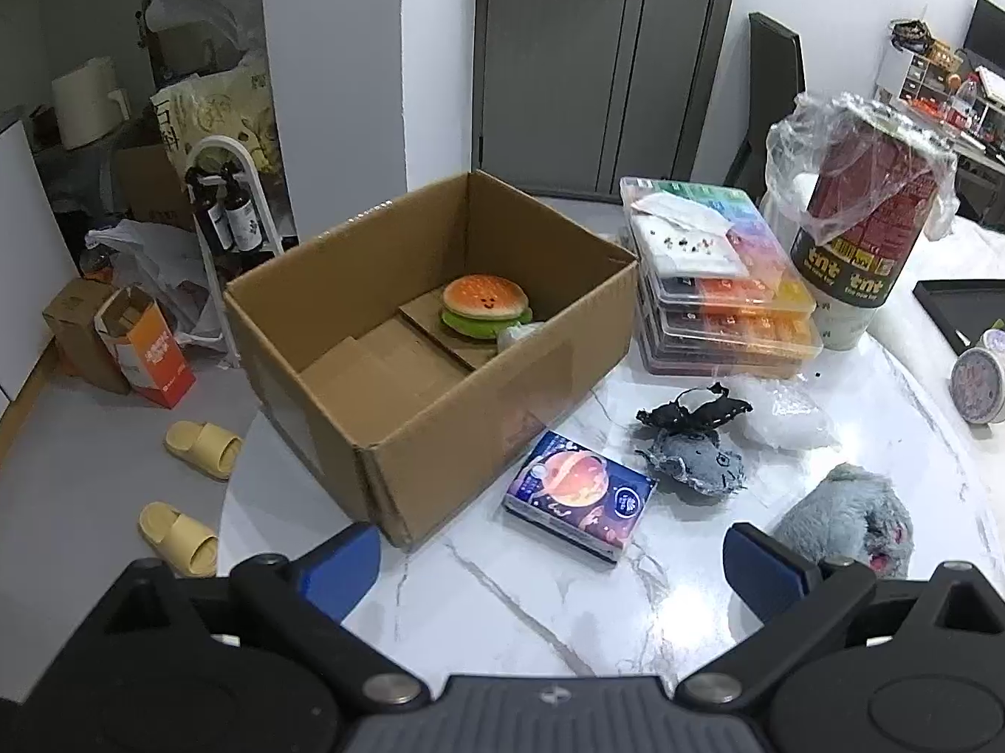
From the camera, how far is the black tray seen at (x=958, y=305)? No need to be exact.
Roughly 953mm from the viewpoint.
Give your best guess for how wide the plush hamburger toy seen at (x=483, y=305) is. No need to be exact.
About 59mm.
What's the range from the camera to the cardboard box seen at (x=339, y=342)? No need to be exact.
Maybe 368mm.
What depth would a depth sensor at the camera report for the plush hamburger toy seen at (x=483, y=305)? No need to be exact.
It's about 362mm away.
